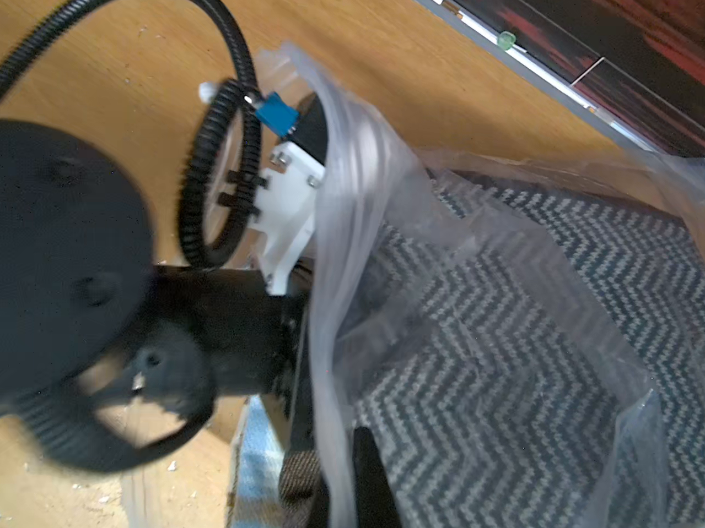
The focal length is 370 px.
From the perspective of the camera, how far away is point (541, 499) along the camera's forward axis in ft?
0.616

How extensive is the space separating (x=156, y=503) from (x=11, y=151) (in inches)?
12.69

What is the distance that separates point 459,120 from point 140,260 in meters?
0.429

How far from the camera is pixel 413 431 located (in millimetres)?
180

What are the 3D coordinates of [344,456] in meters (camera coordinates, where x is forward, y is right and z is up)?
(0.084, -0.002, -0.039)

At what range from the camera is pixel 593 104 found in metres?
0.493

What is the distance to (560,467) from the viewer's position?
0.195m

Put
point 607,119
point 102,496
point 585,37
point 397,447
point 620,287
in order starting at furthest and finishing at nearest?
point 607,119 → point 585,37 → point 102,496 → point 620,287 → point 397,447

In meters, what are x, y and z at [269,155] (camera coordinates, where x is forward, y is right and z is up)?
(0.171, -0.040, 0.048)

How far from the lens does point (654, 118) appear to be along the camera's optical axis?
47.1 centimetres

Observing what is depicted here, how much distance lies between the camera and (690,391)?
252mm

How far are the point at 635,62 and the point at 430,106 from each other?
238mm

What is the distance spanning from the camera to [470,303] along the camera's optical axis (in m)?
0.208

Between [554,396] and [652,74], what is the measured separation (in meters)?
0.424

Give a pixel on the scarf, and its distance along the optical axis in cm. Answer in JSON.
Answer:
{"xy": [521, 346], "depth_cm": 20.9}

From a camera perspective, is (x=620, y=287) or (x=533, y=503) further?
(x=620, y=287)

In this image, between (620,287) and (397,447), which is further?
(620,287)

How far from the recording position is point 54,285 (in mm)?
77
